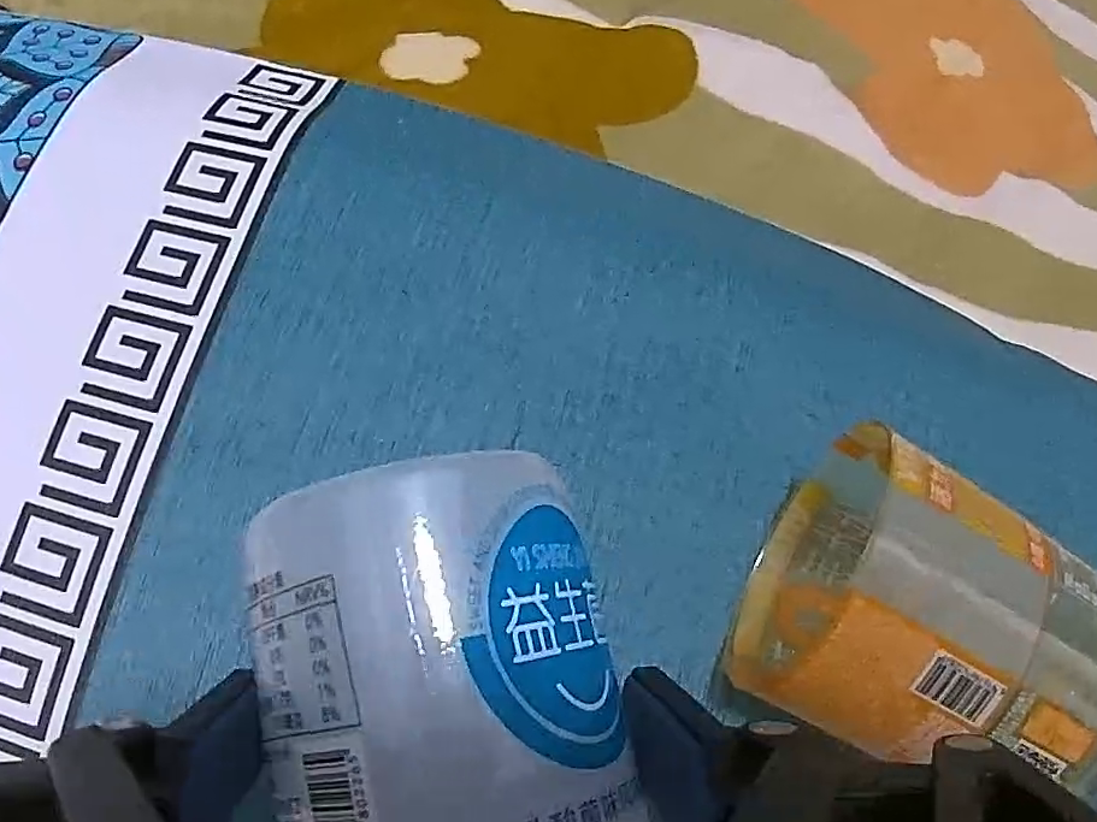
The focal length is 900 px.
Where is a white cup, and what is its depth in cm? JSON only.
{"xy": [454, 686], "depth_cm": 12.0}
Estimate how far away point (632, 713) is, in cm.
13.4
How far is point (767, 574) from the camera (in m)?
0.183
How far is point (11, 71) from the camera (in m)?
0.219
